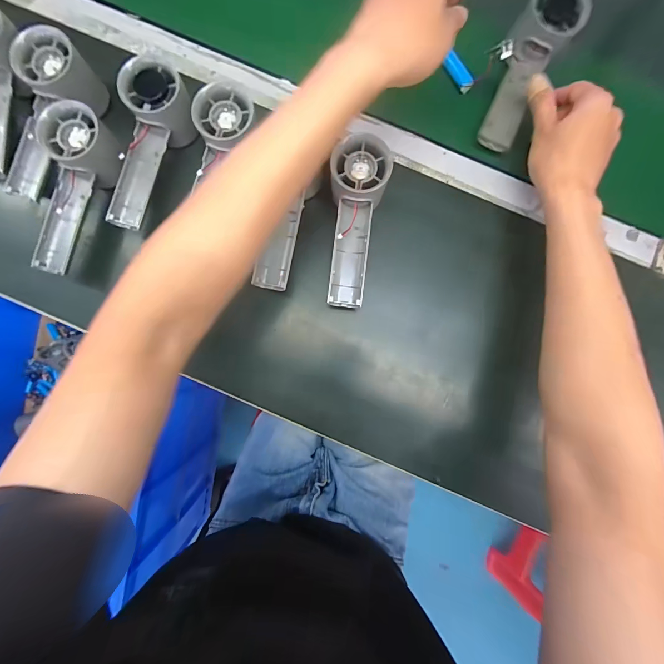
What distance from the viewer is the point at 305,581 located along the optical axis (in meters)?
0.317

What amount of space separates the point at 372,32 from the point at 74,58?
298mm

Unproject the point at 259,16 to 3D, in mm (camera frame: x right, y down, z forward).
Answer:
(-162, -703, 696)

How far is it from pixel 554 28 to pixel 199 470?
854 mm

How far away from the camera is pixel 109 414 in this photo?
0.173m

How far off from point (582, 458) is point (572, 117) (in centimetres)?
29.4

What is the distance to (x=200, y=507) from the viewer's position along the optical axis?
0.674m

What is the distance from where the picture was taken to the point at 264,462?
1.560 ft

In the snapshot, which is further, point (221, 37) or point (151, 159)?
point (221, 37)

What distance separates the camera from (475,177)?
13.94 inches

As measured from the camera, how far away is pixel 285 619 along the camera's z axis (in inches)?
11.58

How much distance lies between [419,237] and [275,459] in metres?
0.411

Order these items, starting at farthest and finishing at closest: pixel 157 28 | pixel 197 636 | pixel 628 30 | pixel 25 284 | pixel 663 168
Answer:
pixel 628 30, pixel 663 168, pixel 25 284, pixel 157 28, pixel 197 636

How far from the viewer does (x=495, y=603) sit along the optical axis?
38.4 cm

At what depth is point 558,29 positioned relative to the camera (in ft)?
1.028

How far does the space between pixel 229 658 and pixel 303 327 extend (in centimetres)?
39.0

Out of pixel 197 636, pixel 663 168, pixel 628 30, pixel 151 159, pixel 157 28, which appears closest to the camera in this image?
pixel 197 636

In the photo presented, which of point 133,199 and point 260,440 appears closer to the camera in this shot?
point 133,199

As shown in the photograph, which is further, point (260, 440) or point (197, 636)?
point (260, 440)

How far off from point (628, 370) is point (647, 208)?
488 mm

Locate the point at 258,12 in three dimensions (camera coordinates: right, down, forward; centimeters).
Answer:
(-16.2, -70.8, 69.2)

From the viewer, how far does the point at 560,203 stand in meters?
0.279

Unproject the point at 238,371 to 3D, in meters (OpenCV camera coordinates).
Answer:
(-0.145, 0.062, 0.487)
